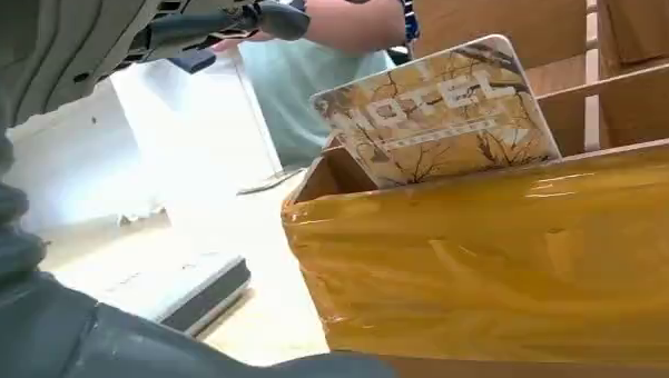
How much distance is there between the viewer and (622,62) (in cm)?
19.6

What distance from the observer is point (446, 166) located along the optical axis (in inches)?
5.01

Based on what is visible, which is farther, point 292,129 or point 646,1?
point 292,129

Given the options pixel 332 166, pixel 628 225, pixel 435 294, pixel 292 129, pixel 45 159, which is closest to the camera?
pixel 628 225

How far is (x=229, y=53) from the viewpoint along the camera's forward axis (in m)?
0.70

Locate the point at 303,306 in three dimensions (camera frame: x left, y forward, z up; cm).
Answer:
(1.6, 25.7, -6.2)

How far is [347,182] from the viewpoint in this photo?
18.2 centimetres

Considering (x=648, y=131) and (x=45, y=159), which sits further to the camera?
(x=45, y=159)

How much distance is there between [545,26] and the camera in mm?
229

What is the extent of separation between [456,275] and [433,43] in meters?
0.17

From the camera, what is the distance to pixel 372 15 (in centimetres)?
73.1

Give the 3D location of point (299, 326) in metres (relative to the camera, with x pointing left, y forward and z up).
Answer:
(0.016, 0.236, -0.066)

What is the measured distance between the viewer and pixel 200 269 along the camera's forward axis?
28.6cm

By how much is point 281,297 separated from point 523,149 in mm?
194

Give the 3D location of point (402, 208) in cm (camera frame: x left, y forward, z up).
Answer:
(-1.9, 13.4, -0.5)

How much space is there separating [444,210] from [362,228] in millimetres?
28

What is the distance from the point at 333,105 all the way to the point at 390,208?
34mm

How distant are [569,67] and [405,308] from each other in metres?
0.15

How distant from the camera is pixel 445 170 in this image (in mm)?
128

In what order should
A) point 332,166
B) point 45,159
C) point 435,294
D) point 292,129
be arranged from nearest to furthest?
1. point 435,294
2. point 332,166
3. point 292,129
4. point 45,159

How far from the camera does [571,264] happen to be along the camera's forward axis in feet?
0.36

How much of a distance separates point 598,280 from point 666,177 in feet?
0.09

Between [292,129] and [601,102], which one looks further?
[292,129]
